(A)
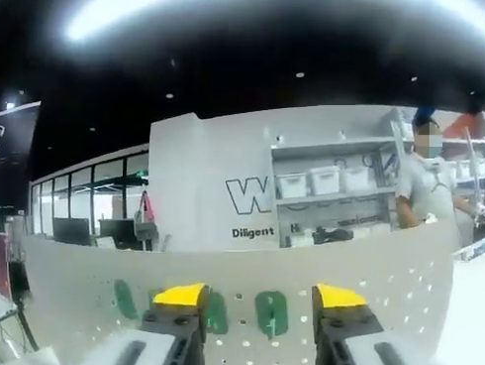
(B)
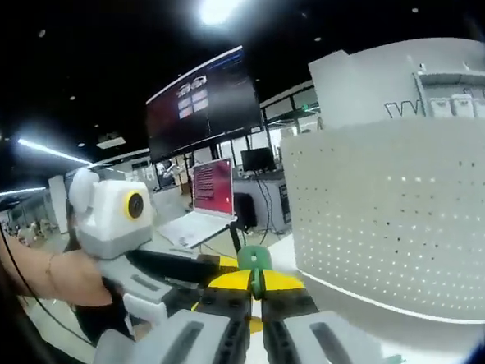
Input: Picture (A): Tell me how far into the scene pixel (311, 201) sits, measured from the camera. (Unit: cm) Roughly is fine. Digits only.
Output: 196
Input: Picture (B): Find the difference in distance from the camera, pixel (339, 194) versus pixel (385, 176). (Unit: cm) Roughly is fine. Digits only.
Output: 8
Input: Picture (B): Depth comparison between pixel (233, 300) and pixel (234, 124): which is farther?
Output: pixel (234, 124)
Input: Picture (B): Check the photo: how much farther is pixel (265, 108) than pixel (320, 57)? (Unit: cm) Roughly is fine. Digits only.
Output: 239
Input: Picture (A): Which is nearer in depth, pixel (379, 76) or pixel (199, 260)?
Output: pixel (199, 260)
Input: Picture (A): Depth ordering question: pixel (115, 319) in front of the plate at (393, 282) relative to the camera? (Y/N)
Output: N
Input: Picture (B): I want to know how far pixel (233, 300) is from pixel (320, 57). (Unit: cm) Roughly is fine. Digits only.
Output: 336
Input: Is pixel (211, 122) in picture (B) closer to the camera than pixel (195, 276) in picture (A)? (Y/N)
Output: N
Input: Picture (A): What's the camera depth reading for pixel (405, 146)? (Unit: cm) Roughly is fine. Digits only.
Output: 191
